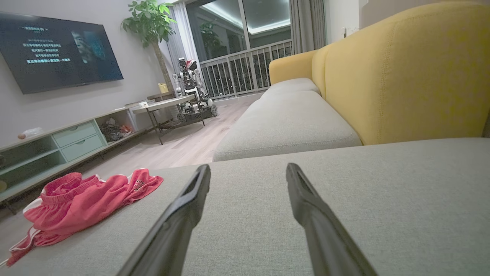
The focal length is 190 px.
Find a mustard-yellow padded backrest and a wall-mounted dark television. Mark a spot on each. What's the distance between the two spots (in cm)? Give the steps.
Mustard-yellow padded backrest: pixel (402, 77), depth ≈ 50.0 cm
Wall-mounted dark television: pixel (57, 50), depth ≈ 196.9 cm
Difference across the image ≈ 266.2 cm
Depth difference = 196.9 - 50.0 = 146.9 cm
Distance = √(difference across the image² + depth difference²) = √(266.2² + 146.9²) = 304.0 cm
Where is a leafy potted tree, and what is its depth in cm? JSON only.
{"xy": [151, 19], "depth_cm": 303.0}
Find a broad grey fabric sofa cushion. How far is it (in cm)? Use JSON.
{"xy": [344, 199], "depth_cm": 29.9}
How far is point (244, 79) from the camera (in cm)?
409.4
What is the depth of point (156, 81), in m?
3.496
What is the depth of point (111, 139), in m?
2.338
